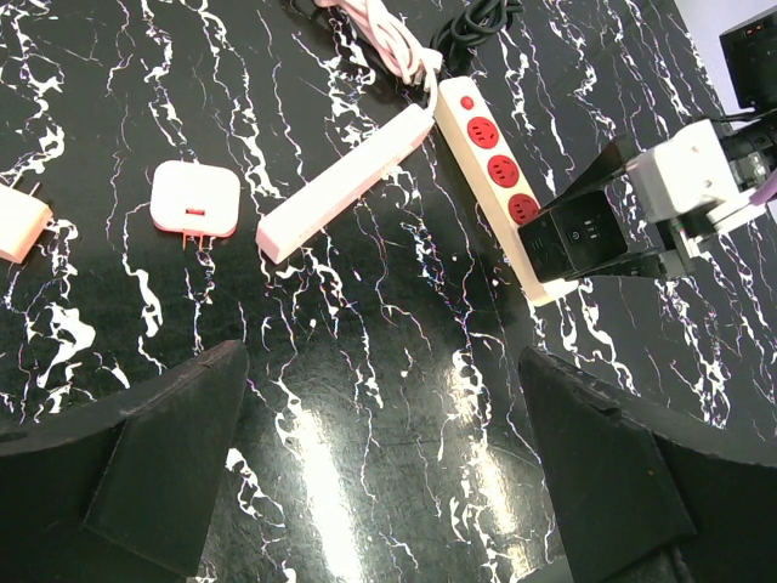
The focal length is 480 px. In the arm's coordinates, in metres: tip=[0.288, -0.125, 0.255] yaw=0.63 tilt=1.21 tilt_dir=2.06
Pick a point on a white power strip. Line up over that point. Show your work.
White power strip: pixel (500, 187)
Going straight down, the gripper lands at: (275, 412)
Gap right in the image ≈ 0.196 m
Gap up in the image ≈ 0.223 m
Image right, in the arm's axes = (cos(yaw), sin(yaw)) = (cos(0.63), sin(0.63)) = (0.808, 0.589)
Image up, in the arm's axes = (-sin(yaw), cos(yaw)) = (-0.589, 0.808)
Move = gap right × image right + gap up × image up = 0.196 × (0.808, 0.589) + 0.223 × (-0.589, 0.808) = (0.027, 0.296) m
Target = tip + move = (0.288, -0.125) + (0.027, 0.296) = (0.315, 0.171) m
Length of the move = √(0.027² + 0.296²) = 0.297 m
Already lined up (within 0.02 m)? 0.297 ≥ 0.02, so no
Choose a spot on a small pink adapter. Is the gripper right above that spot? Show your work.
Small pink adapter: pixel (196, 197)
Going straight down, the gripper lands at: (275, 412)
Gap right in the image ≈ -0.079 m
Gap up in the image ≈ 0.159 m
Image right, in the arm's axes = (cos(yaw), sin(yaw)) = (cos(0.63), sin(0.63)) = (0.808, 0.589)
Image up, in the arm's axes = (-sin(yaw), cos(yaw)) = (-0.589, 0.808)
Move = gap right × image right + gap up × image up = -0.079 × (0.808, 0.589) + 0.159 × (-0.589, 0.808) = (-0.157, 0.082) m
Target = tip + move = (0.288, -0.125) + (-0.157, 0.082) = (0.131, -0.043) m
Length of the move = √((-0.157)² + 0.082²) = 0.177 m
Lined up (within 0.02 m)? 0.177 ≥ 0.02, so no
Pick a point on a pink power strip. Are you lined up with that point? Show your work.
Pink power strip: pixel (308, 211)
Going straight down, the gripper lands at: (275, 412)
Gap right in the image ≈ 0.006 m
Gap up in the image ≈ 0.151 m
Image right, in the arm's axes = (cos(yaw), sin(yaw)) = (cos(0.63), sin(0.63)) = (0.808, 0.589)
Image up, in the arm's axes = (-sin(yaw), cos(yaw)) = (-0.589, 0.808)
Move = gap right × image right + gap up × image up = 0.006 × (0.808, 0.589) + 0.151 × (-0.589, 0.808) = (-0.084, 0.126) m
Target = tip + move = (0.288, -0.125) + (-0.084, 0.126) = (0.204, 0.001) m
Length of the move = √((-0.084)² + 0.126²) = 0.151 m
Lined up (within 0.02 m)? 0.151 ≥ 0.02, so no
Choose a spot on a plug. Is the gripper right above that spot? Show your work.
Plug: pixel (26, 218)
Going straight down, the gripper lands at: (275, 412)
Gap right in the image ≈ -0.182 m
Gap up in the image ≈ 0.118 m
Image right, in the arm's axes = (cos(yaw), sin(yaw)) = (cos(0.63), sin(0.63)) = (0.808, 0.589)
Image up, in the arm's axes = (-sin(yaw), cos(yaw)) = (-0.589, 0.808)
Move = gap right × image right + gap up × image up = -0.182 × (0.808, 0.589) + 0.118 × (-0.589, 0.808) = (-0.217, -0.012) m
Target = tip + move = (0.288, -0.125) + (-0.217, -0.012) = (0.071, -0.137) m
Length of the move = √((-0.217)² + (-0.012)²) = 0.217 m
Lined up (within 0.02 m)? 0.217 ≥ 0.02, so no
